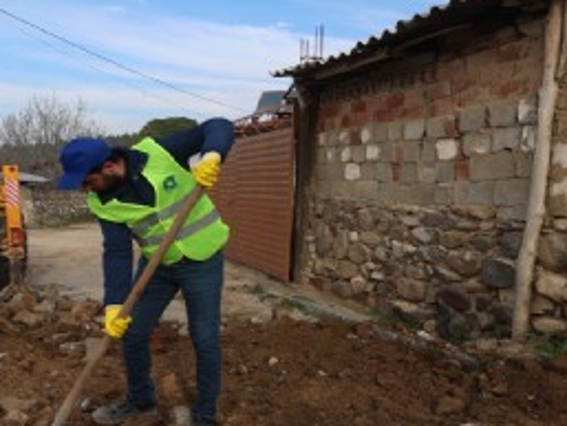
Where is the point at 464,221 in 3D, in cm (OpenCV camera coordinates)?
(149, 9, 564)

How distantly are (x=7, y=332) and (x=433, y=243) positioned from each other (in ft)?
12.8

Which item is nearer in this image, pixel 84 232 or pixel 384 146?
pixel 384 146

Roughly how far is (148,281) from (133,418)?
79cm

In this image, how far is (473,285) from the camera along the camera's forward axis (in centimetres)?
551

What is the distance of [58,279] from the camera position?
8.96 m

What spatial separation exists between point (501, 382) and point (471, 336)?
1115 mm

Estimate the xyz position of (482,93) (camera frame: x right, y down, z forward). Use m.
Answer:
(1.58, -0.97, 5.55)

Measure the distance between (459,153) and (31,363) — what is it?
3994mm

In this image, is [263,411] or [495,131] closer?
[263,411]

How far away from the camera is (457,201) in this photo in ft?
18.8

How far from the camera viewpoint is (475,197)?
5.57m

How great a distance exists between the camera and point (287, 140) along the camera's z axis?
26.8ft

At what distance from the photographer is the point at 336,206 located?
747cm

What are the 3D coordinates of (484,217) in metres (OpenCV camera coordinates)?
(1.60, 0.05, 5.47)

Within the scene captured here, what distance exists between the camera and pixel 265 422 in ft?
11.7

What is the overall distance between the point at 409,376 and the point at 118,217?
7.92ft

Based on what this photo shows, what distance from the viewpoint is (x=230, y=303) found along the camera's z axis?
6.95 meters

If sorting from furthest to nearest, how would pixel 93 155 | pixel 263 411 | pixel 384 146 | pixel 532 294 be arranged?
pixel 384 146 → pixel 532 294 → pixel 263 411 → pixel 93 155

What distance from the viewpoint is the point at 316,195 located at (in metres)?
7.91

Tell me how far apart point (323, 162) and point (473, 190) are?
252 cm

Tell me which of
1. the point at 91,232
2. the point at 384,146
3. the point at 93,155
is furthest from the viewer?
the point at 91,232

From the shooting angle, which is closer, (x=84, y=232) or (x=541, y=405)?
(x=541, y=405)
